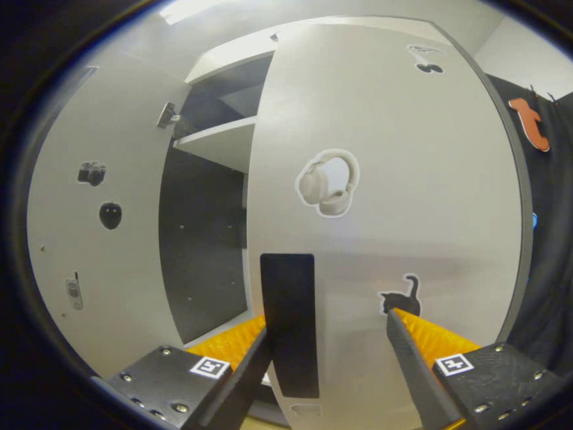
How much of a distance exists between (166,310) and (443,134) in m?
0.47

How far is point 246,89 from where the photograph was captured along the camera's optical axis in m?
0.39

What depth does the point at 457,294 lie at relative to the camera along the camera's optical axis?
11.9 centimetres

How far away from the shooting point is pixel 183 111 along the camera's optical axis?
342 millimetres

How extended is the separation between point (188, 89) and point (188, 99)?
0.03m

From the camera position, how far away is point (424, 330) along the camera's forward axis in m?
0.09

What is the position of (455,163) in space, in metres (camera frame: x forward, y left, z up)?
(0.130, -0.137, 0.053)

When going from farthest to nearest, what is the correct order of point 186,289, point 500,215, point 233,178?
point 233,178 → point 186,289 → point 500,215

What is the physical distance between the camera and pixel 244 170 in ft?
1.80

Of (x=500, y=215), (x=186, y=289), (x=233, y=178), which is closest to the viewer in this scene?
(x=500, y=215)

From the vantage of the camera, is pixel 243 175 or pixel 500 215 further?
pixel 243 175

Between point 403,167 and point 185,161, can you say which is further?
point 185,161

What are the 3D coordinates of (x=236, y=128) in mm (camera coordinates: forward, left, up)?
(296, 83, 148)

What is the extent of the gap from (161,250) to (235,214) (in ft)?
0.83

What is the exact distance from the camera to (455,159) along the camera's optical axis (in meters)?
0.13

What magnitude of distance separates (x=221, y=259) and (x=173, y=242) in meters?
0.16

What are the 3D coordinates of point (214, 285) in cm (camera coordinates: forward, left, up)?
(45.3, 17.6, -18.2)

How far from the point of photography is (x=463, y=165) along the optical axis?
0.418ft

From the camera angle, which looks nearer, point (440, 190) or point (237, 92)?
point (440, 190)

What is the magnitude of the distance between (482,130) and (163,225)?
1.543 ft

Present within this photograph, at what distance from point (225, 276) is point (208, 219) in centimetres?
16.3

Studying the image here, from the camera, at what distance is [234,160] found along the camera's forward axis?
460 mm

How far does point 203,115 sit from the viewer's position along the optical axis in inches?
15.71
